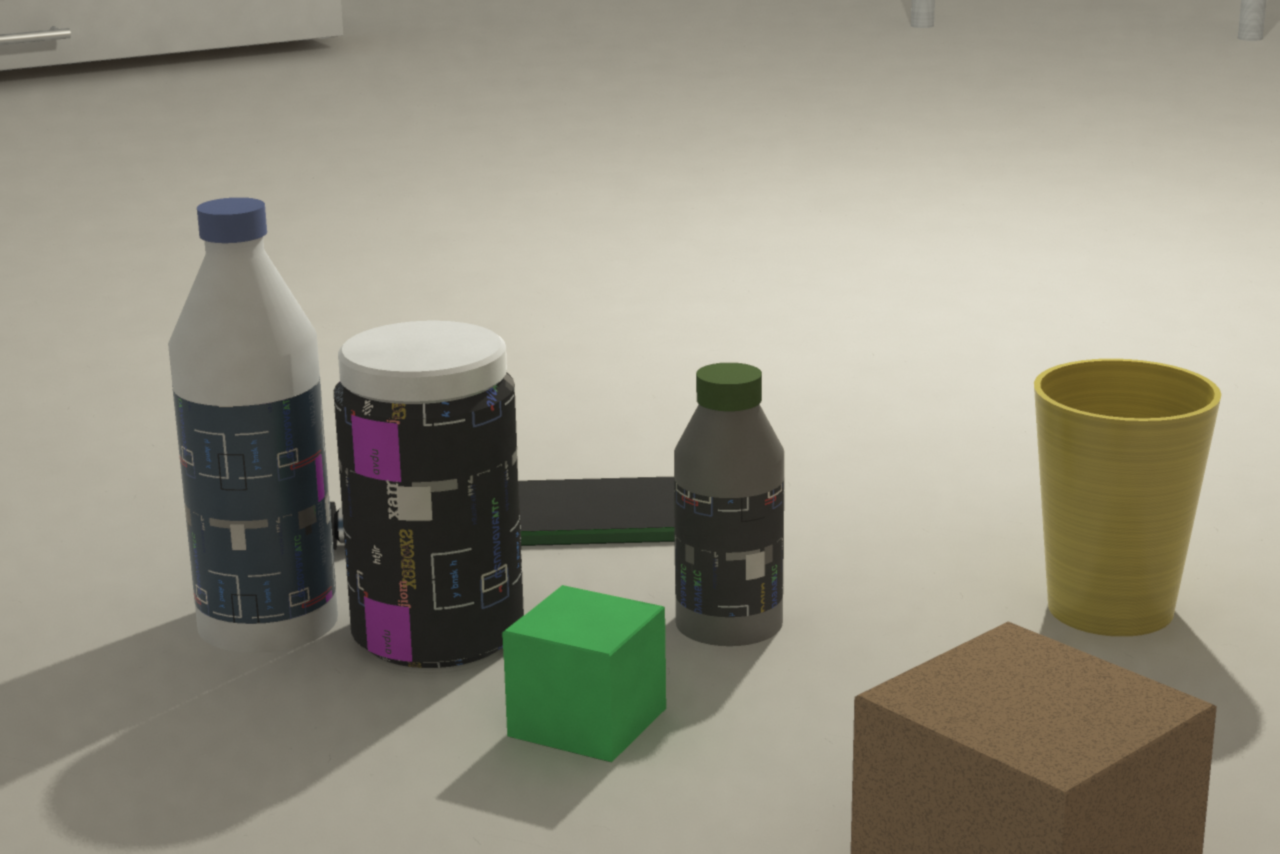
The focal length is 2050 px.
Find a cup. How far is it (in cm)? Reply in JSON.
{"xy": [1120, 488], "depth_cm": 92.0}
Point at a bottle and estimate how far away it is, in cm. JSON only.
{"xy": [729, 513], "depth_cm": 92.9}
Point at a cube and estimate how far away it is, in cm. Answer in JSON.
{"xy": [585, 672], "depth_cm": 84.5}
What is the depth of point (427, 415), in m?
0.89
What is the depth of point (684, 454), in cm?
93.3
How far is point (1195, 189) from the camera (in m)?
1.72
